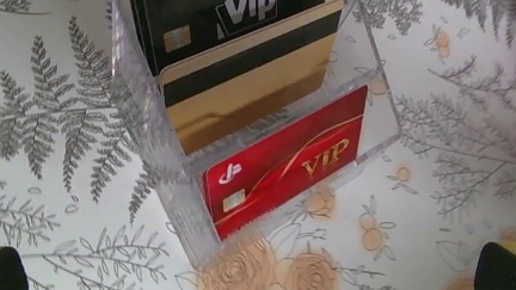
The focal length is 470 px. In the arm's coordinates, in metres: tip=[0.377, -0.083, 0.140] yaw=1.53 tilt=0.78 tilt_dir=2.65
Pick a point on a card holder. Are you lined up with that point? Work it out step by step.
Card holder: at (243, 80)
Going straight down, the gripper lands at: (135, 235)
Error right in the image ≈ 0.031 m
Error up in the image ≈ 0.060 m
Image right, in the arm's axes = (cos(yaw), sin(yaw)) = (cos(1.53), sin(1.53)) = (0.041, 0.999)
Image up, in the arm's axes = (-sin(yaw), cos(yaw)) = (-0.999, 0.041)
Move = error right × image right + error up × image up = 0.031 × (0.041, 0.999) + 0.060 × (-0.999, 0.041) = (-0.059, 0.033) m
Target = tip + move = (0.377, -0.083) + (-0.059, 0.033) = (0.318, -0.050) m
Distance to move = √((-0.059)² + 0.033²) = 0.068 m
Lined up (within 0.02 m)? 0.068 ≥ 0.02, so no
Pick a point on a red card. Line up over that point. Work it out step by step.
Red card: at (299, 155)
Going straight down, the gripper lands at: (135, 235)
Error right in the image ≈ 0.063 m
Error up in the image ≈ 0.034 m
Image right, in the arm's axes = (cos(yaw), sin(yaw)) = (cos(1.53), sin(1.53)) = (0.041, 0.999)
Image up, in the arm's axes = (-sin(yaw), cos(yaw)) = (-0.999, 0.041)
Move = error right × image right + error up × image up = 0.063 × (0.041, 0.999) + 0.034 × (-0.999, 0.041) = (-0.031, 0.064) m
Target = tip + move = (0.377, -0.083) + (-0.031, 0.064) = (0.346, -0.019) m
Distance to move = √((-0.031)² + 0.064²) = 0.071 m
Lined up before the move (within 0.02 m)? 0.071 ≥ 0.02, so no
